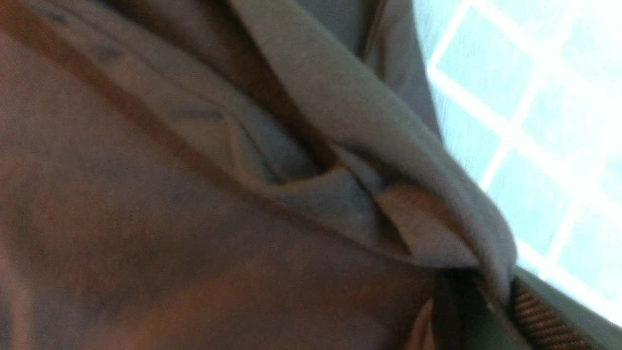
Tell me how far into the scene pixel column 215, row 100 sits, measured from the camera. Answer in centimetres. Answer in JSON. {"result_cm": 14.5}
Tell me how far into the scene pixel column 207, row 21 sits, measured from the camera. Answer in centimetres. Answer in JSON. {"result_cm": 14.4}
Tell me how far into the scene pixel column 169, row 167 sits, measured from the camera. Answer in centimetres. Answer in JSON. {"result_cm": 14.6}
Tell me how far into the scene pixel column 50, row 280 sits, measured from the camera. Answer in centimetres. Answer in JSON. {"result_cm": 14.3}
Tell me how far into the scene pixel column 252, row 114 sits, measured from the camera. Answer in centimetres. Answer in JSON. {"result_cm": 14.5}
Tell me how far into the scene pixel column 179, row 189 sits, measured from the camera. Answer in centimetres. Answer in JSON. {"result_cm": 14.5}
